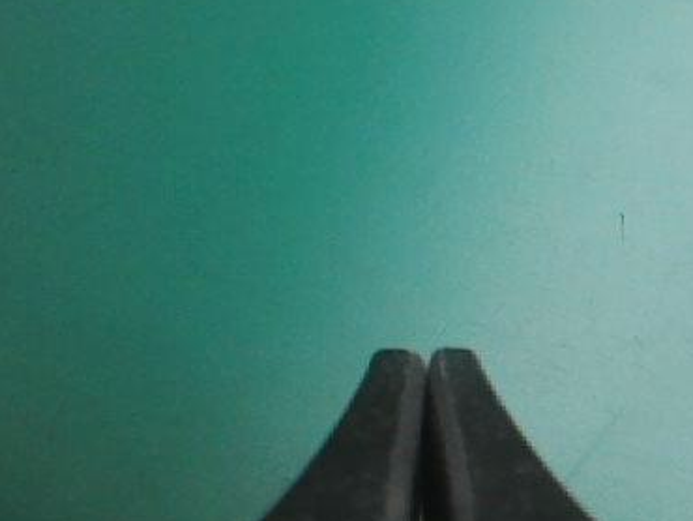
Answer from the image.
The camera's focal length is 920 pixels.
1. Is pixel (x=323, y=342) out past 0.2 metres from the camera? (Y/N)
Y
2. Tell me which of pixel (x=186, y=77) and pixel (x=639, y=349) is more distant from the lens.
pixel (x=186, y=77)
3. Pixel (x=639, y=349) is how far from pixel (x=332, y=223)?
0.154 metres
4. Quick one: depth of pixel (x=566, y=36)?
0.459 metres
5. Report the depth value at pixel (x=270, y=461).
0.422 metres
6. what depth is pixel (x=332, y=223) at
0.452 metres
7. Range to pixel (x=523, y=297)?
0.422 metres
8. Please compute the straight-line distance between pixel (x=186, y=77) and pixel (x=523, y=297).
0.214 metres
